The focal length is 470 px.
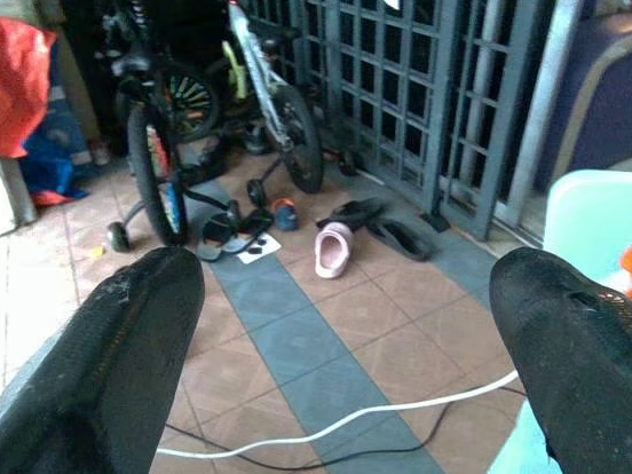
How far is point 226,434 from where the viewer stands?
0.933 m

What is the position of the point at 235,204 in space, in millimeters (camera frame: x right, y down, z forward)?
(-249, -100, 1418)

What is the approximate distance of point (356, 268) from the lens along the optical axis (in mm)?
1271

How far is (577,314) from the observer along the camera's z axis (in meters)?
0.072

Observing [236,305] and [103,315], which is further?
[236,305]

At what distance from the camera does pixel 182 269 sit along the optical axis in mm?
92

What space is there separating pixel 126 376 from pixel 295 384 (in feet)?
3.255

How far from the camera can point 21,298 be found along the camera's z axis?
1270 mm

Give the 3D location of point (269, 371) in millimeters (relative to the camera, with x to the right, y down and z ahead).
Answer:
(-106, 305, 1038)

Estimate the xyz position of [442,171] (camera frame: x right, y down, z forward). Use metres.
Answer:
(0.374, -0.195, 1.368)

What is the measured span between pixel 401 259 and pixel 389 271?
0.061 metres

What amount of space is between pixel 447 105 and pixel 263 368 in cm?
82.4

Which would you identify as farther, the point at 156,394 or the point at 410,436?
the point at 410,436

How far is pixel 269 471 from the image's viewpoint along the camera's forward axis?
0.874m

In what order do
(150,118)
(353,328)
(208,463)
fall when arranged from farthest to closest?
(150,118) → (353,328) → (208,463)

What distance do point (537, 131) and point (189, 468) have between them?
3.730 feet

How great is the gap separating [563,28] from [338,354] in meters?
0.912

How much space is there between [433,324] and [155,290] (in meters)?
1.090

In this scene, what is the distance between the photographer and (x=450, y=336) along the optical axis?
107.4 cm

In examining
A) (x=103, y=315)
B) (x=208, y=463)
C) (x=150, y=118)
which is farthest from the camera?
(x=150, y=118)

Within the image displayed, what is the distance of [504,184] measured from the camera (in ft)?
4.343

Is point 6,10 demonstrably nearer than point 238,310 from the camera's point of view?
No

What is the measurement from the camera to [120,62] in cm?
127.6
